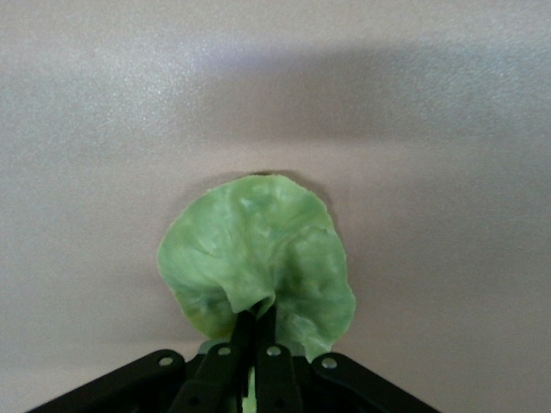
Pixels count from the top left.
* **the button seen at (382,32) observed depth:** not visible
